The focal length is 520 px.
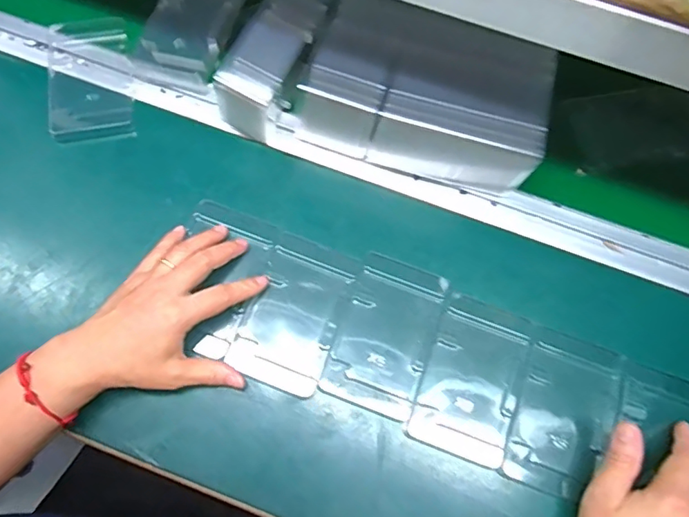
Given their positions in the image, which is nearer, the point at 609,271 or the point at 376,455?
the point at 376,455

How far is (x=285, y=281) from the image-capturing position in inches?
17.89

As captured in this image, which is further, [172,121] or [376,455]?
[172,121]

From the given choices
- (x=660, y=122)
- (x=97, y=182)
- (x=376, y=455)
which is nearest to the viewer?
(x=376, y=455)

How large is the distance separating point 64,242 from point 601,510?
1.585 ft

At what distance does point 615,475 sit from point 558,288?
15.3 cm

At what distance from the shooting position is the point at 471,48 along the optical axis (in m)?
0.458

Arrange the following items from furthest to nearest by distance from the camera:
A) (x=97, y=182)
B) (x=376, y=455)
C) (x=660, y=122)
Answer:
(x=660, y=122) > (x=97, y=182) > (x=376, y=455)

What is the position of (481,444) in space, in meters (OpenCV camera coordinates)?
(0.110, 0.151, 0.433)

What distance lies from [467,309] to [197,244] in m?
0.237

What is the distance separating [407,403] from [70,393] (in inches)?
10.32

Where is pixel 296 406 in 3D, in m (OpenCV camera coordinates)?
(-0.040, 0.122, 0.430)

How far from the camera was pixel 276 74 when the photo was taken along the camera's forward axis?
0.435 metres

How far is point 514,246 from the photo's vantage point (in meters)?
0.489

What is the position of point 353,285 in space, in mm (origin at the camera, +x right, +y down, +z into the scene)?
(7, 24, 459)

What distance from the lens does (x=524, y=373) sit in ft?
1.479

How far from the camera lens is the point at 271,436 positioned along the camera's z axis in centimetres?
42.4

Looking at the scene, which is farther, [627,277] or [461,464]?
[627,277]

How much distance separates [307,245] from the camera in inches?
18.37

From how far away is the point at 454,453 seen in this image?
0.429 m

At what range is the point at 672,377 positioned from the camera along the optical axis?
0.460m

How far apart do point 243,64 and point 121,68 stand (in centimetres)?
15.7

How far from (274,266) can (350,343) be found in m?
0.094
